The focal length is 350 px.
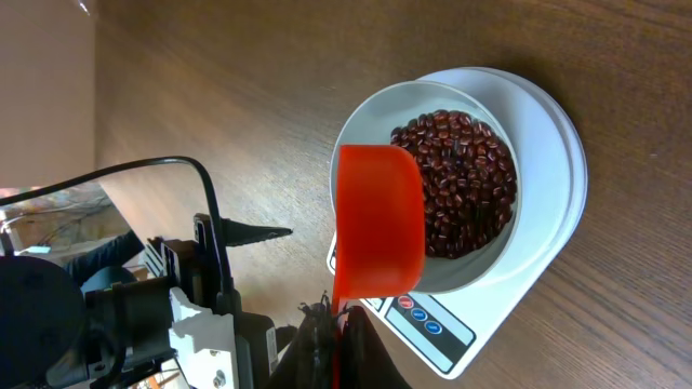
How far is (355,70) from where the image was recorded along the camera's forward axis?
317mm

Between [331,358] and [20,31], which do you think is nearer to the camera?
[331,358]

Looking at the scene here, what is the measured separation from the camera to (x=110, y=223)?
8.760ft

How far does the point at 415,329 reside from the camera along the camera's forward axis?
290mm

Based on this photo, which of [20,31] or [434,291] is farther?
[20,31]

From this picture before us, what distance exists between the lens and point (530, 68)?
226 millimetres

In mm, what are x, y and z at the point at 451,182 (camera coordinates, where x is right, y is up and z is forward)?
(69, 7, 222)

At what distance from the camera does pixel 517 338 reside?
253 mm

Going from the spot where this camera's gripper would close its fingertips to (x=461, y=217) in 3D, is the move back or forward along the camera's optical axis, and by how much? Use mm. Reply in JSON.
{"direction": "forward", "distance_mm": 127}

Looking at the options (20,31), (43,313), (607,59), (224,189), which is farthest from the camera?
(20,31)

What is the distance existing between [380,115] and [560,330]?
0.617 feet

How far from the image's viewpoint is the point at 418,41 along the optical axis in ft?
0.898

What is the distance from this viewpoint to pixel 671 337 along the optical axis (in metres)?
0.198

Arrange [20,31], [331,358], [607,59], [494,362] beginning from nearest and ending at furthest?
[331,358], [607,59], [494,362], [20,31]

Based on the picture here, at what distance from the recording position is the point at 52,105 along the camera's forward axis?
2.486 feet

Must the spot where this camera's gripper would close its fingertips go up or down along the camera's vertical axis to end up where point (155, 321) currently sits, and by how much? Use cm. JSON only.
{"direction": "down", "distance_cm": 5.2}

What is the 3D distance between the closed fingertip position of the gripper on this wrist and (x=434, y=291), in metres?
0.117

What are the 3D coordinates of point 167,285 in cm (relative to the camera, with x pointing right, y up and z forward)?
(-12.8, -6.7, 25.3)

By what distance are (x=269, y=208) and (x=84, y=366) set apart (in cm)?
24.0

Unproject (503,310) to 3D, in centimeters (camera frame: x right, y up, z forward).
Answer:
(10.8, -7.9, 23.6)

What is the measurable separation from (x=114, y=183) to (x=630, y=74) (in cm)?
89.5

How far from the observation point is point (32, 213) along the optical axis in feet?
7.614

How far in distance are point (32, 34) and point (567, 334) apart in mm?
968

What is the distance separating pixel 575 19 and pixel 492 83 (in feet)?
0.211

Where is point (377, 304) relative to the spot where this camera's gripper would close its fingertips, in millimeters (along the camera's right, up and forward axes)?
(32, -65, 220)

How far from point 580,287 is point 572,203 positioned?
2.57 inches
